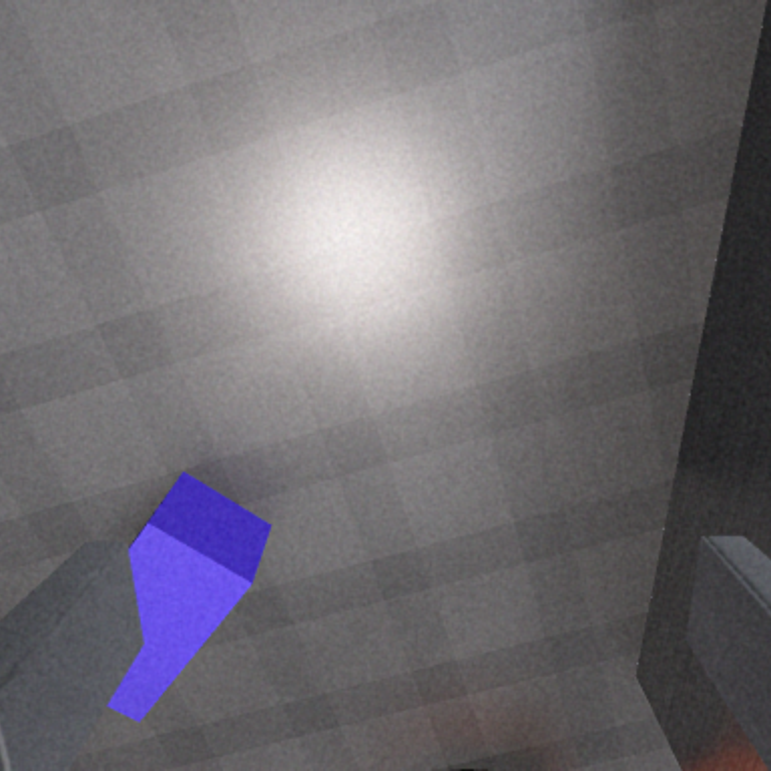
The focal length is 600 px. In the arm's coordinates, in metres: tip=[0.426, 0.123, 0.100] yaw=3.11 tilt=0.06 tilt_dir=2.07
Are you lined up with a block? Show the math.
Block: pixel (185, 583)
Spot straight below the gripper: (405, 454)
Offset right in the picture ≈ -0.054 m
Offset up in the picture ≈ -0.021 m
Picture right, in the arm's axes = (cos(yaw), sin(yaw)) = (cos(3.11), sin(3.11)) = (-1.000, 0.032)
Picture up, in the arm's axes = (-sin(yaw), cos(yaw)) = (-0.032, -1.000)
Move = offset right × picture right + offset up × picture up = -0.054 × (-1.000, 0.032) + (-0.021) × (-0.032, -1.000) = (0.055, 0.019) m
Goal = tip + move = (0.426, 0.123) + (0.055, 0.019) = (0.481, 0.142) m
Distance to move = √(0.055² + 0.019²) = 0.058 m
Lined up (within 0.02 m)? 0.058 ≥ 0.02, so no
